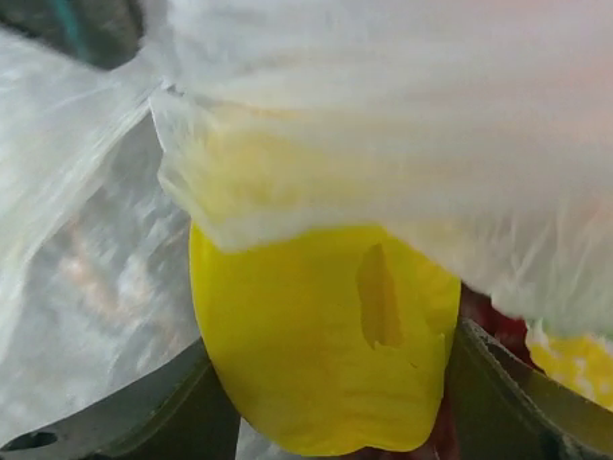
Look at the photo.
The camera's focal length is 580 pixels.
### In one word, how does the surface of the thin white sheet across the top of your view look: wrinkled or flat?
Wrinkled

### Which is farther out, the spot @ (331,342) or the surface at (53,227)?
the surface at (53,227)

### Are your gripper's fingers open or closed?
They are open, with a wide gap between them.

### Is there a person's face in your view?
No, no face is visible.

### Tell me the distance from the viewpoint to the surface at (104,35). (in centimeters) Roughly is fine.
12cm

### Distance to the surface at (401,22) exceeds distance to the surface at (289,346) by how much (centimeters)? Roughly is fine.
5cm

### What depth would a depth sensor at the camera report for the surface at (467,349) (centimeters)? Roughly is fine.
12cm

